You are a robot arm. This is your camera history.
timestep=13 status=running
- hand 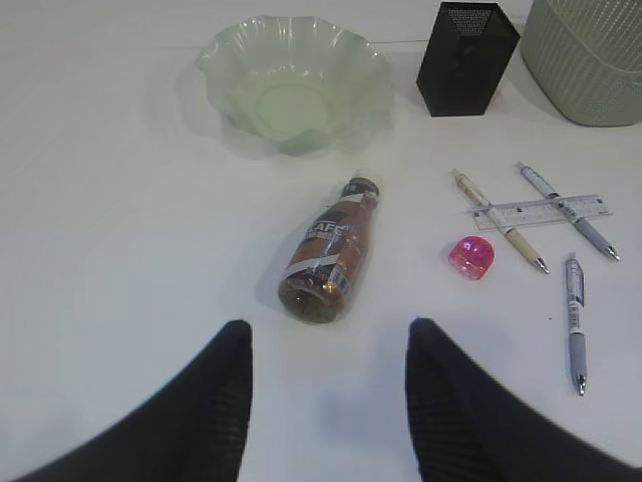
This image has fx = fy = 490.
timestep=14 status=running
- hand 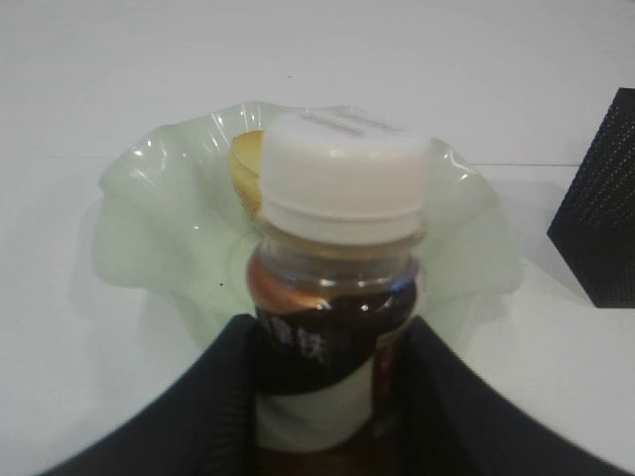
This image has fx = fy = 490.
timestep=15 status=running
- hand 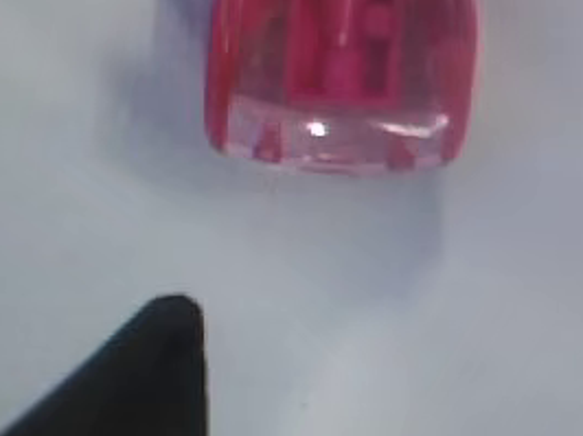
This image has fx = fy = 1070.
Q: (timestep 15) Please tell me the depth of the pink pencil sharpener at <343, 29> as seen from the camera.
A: Roughly 14.2 cm from the viewpoint.
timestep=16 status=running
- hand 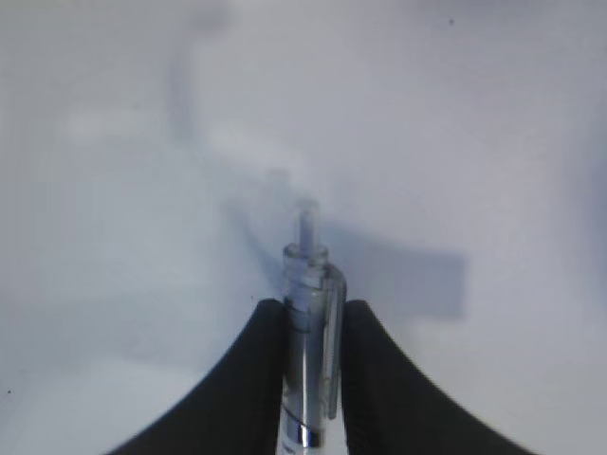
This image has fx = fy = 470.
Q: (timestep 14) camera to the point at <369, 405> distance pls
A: Approximately 9.1 cm.
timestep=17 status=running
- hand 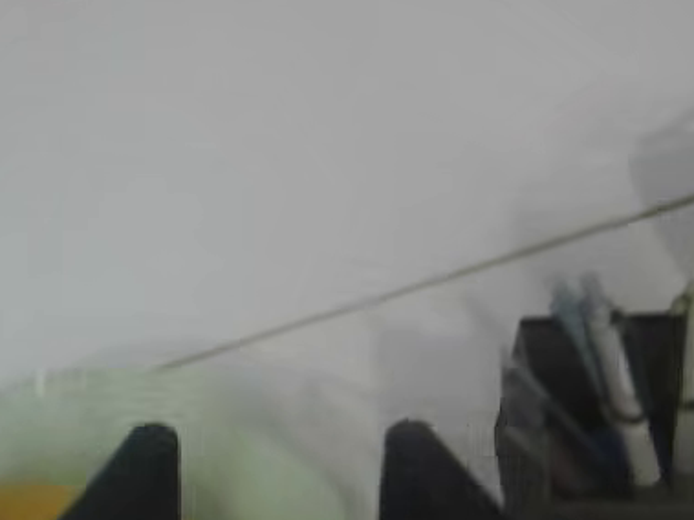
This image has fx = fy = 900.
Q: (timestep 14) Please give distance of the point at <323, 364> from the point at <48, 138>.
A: Around 36.6 cm.
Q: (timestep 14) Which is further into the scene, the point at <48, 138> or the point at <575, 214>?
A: the point at <48, 138>
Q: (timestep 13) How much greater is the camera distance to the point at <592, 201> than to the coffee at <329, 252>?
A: 14.5 cm more distance.
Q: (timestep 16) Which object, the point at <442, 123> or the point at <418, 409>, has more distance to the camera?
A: the point at <442, 123>
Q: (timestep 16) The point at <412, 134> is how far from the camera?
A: It's 11.9 cm away.
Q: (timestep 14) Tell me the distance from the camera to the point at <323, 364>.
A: Close to 8.5 cm.
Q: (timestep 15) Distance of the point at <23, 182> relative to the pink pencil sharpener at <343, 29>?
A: Around 5.7 cm, point to point.
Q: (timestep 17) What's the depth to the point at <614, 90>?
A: 54.2 cm from the camera.
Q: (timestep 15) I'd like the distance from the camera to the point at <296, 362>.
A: That's 17.8 cm.
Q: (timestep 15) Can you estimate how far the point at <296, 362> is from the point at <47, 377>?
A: Best guess: 3.9 cm.
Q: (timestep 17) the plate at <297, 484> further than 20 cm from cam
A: yes
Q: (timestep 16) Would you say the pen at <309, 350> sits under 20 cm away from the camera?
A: yes
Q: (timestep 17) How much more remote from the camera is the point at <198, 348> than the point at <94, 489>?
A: The point at <198, 348> sits 35.8 cm further back.
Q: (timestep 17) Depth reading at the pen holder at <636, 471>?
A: It's 33.7 cm away.
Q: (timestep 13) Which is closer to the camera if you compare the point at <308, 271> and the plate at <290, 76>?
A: The nearer one is the point at <308, 271>.
